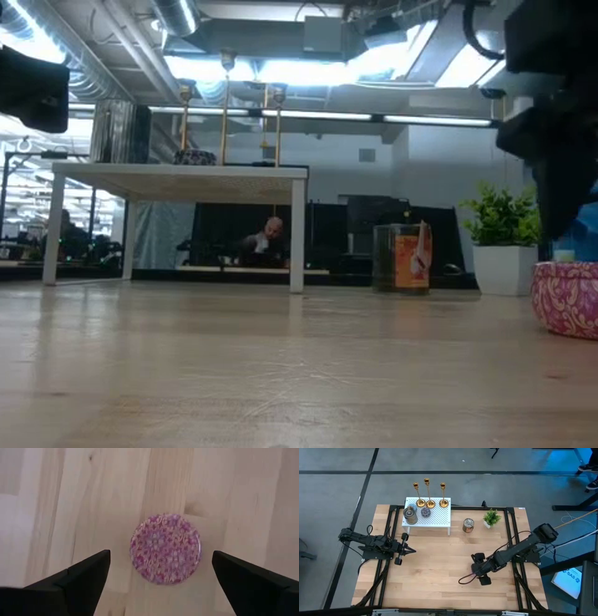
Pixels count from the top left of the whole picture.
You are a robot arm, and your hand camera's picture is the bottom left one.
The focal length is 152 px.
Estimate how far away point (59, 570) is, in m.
0.169
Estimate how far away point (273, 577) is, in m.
0.066
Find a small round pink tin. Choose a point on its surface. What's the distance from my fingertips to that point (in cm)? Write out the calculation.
Where the fingertips would meet: at (163, 557), depth ≈ 10.9 cm
Small round pink tin: at (166, 549), depth ≈ 12.3 cm
Forward = object depth - fingertip depth = 12.3 - 10.9 = 1.4 cm
Right of the fingertips ≈ 0.4 cm
Down from the fingertips ≈ -0.5 cm
Distance = sqrt(forward^2 + right^2 + down^2) = sqrt(1.4^2 + 0.4^2 + (-0.5)^2) = 1.5 cm
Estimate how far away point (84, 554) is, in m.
0.167
